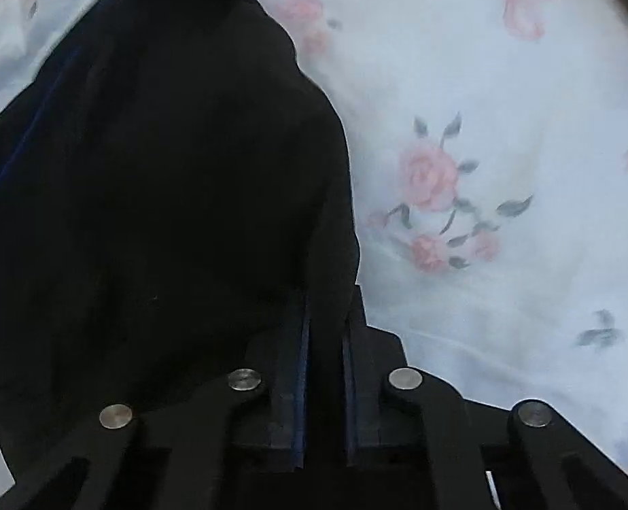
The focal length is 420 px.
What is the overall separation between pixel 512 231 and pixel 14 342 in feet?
0.663

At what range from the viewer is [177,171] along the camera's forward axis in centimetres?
13.7

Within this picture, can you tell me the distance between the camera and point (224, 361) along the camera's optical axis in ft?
0.453

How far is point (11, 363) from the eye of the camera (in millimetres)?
143

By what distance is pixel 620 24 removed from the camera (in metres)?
0.125

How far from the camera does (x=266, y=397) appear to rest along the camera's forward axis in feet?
0.265

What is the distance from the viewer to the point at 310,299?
0.113 meters

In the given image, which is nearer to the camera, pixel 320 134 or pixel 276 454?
pixel 276 454

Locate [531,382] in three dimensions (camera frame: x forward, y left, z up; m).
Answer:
(0.130, -0.075, -0.048)

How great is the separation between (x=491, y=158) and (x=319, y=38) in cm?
8.1

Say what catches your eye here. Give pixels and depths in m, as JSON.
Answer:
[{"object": "pants", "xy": [139, 149], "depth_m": 0.138}]

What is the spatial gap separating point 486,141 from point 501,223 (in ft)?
0.098

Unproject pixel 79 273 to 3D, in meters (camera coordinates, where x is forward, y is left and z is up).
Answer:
(0.143, 0.090, -0.010)

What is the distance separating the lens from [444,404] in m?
0.073

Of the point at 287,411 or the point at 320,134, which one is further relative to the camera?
the point at 320,134

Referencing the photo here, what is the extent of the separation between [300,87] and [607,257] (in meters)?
0.127

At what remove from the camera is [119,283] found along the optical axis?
141 millimetres
